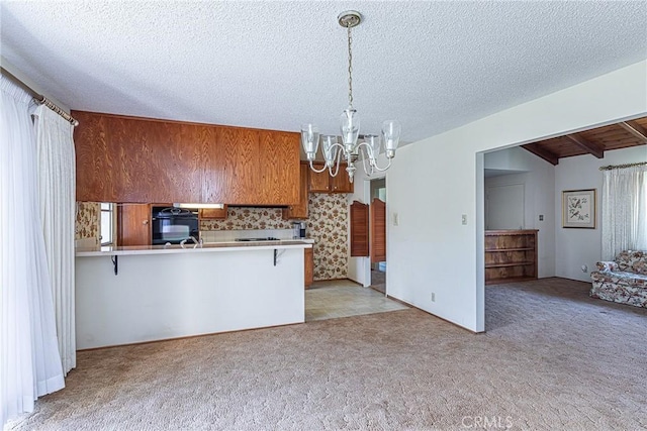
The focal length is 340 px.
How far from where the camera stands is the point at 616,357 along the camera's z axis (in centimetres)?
308

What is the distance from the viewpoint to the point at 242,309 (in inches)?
153

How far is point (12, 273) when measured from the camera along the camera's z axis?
2.06 meters

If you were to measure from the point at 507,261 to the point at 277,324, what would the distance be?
5.21 meters

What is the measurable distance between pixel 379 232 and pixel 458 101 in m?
3.42

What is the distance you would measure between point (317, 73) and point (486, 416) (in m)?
2.59

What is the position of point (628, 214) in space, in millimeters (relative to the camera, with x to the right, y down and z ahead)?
(5232, -17, 5770)

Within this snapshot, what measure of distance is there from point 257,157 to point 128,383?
2544mm

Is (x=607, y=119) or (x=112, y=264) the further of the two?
(x=112, y=264)

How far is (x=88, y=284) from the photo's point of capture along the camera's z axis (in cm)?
337

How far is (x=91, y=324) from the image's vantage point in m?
3.36

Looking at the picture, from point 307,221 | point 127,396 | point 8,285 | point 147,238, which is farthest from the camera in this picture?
point 307,221

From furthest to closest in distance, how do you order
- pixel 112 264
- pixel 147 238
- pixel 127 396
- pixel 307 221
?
pixel 307 221, pixel 147 238, pixel 112 264, pixel 127 396

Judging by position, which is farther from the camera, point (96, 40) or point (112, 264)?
point (112, 264)

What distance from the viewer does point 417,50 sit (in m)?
2.11

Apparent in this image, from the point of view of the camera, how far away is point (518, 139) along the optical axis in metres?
3.21

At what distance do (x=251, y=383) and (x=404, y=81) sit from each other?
2.63 meters

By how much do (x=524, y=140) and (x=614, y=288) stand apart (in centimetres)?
369

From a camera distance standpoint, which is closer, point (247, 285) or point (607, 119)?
point (607, 119)

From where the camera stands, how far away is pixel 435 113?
3.41 meters

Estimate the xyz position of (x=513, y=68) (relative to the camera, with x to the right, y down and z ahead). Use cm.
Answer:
(133, -104, 237)

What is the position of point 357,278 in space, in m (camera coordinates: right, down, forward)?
(0.67, 1.24, 6.66)

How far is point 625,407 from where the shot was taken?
7.44 feet
